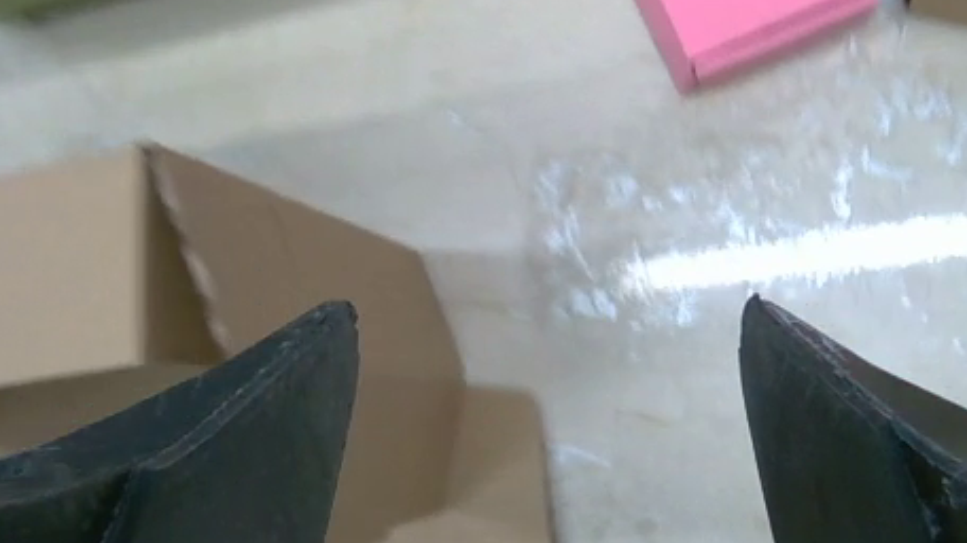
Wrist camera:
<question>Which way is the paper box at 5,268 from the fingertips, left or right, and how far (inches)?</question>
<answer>5.9 left</answer>
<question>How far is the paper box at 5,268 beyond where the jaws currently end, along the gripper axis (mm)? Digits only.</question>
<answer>52</answer>
